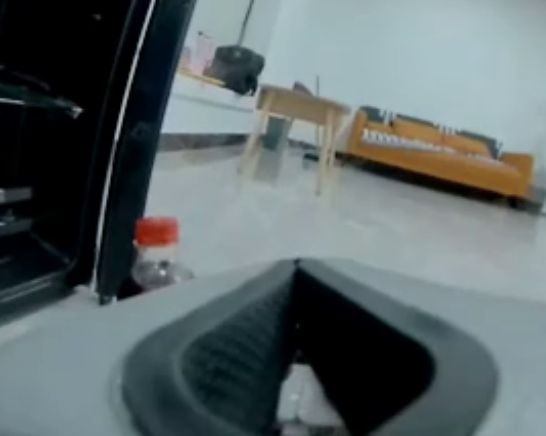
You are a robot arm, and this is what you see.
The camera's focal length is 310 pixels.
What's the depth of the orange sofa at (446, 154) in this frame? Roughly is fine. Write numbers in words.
Two hundred forty-three centimetres.
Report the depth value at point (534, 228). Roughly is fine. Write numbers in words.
One hundred eighty-four centimetres.
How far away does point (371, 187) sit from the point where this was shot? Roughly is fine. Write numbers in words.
Two hundred twelve centimetres.
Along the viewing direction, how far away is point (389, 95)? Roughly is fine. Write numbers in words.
Two hundred ninety-four centimetres.
